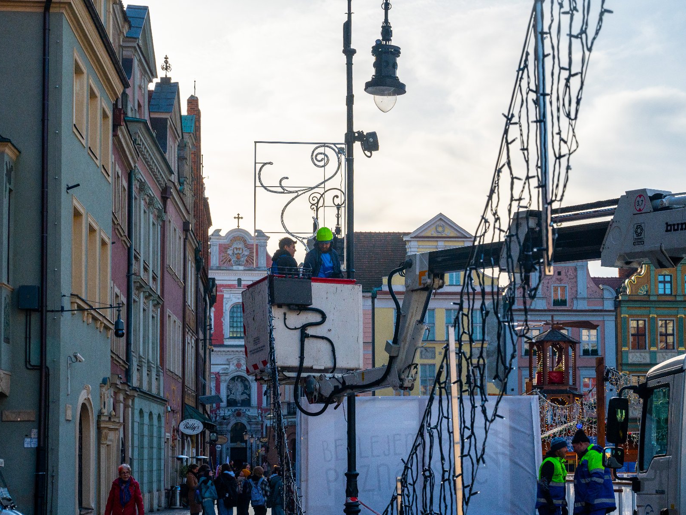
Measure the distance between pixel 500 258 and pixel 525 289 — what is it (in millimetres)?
610

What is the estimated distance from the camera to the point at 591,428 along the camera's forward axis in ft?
121

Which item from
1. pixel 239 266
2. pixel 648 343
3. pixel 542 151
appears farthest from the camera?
pixel 239 266

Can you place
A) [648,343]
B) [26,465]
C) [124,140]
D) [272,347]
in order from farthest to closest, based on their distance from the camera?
[648,343] > [124,140] > [26,465] > [272,347]

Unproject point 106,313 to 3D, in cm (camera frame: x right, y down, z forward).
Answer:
(-474, 113, 2274)

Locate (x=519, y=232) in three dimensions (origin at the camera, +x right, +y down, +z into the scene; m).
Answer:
(1.21, -0.17, 7.80)

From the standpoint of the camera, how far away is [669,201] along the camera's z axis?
30.9ft

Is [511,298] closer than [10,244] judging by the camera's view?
Yes

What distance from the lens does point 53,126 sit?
1856 centimetres

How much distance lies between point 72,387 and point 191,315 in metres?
27.8

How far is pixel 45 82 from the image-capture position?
18.5m

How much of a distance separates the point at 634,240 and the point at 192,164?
4006 centimetres

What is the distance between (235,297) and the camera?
77331mm

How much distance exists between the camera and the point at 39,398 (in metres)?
18.0

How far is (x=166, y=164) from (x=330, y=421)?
17046 mm

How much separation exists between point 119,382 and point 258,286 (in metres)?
12.9

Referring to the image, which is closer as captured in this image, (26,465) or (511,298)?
(511,298)

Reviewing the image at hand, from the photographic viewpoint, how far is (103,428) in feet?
76.8

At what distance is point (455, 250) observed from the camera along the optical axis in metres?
11.0

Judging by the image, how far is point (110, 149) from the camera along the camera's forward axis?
78.2ft

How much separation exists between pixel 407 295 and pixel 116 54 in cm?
1338

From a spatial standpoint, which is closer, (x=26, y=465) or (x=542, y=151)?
(x=542, y=151)

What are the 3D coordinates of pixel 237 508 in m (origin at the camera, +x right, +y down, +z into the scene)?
(-2.13, 5.07, 22.97)
